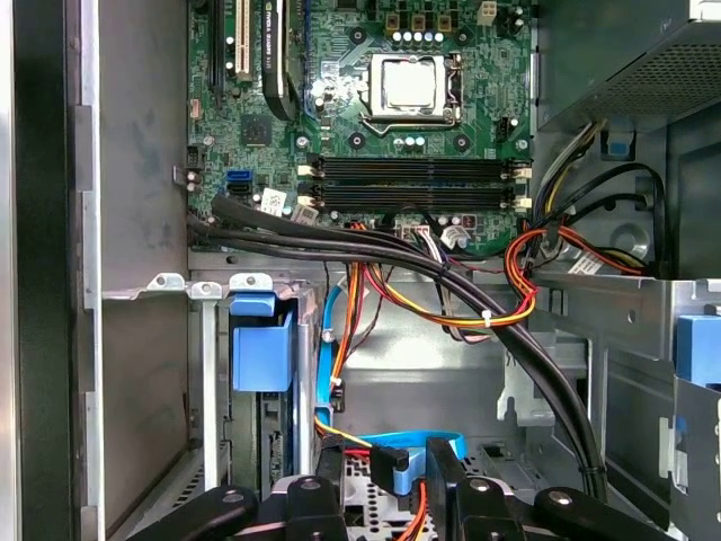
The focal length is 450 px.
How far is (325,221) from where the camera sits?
1.029ft

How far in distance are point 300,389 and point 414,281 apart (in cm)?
16.6

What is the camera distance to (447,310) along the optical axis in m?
0.270

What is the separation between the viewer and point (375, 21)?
314 mm

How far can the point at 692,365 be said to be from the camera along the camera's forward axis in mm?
165

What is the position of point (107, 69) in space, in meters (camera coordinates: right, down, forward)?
(-0.124, -0.101, 0.215)

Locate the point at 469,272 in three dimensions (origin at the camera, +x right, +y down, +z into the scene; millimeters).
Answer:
(80, -3, 331)

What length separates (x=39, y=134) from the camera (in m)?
0.159

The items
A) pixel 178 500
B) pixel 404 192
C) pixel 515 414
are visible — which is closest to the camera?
pixel 178 500

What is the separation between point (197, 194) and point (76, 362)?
0.175 meters

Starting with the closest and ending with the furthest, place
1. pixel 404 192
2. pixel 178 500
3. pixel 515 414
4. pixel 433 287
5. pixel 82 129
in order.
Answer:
1. pixel 82 129
2. pixel 178 500
3. pixel 515 414
4. pixel 404 192
5. pixel 433 287

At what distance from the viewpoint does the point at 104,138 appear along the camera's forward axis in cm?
21.5

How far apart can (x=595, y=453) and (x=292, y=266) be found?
0.714 ft

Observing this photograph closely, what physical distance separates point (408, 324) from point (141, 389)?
18.4 centimetres

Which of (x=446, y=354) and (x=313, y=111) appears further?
(x=446, y=354)

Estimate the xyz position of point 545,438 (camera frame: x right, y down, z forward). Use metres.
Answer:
(0.123, 0.109, 0.295)

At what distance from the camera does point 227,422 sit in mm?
184

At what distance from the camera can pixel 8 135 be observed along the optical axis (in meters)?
0.160

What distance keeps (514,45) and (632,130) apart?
106mm

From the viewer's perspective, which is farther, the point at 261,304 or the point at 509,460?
the point at 509,460

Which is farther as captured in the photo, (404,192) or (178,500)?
(404,192)

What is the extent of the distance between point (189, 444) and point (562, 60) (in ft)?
1.204

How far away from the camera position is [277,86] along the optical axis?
0.249 m
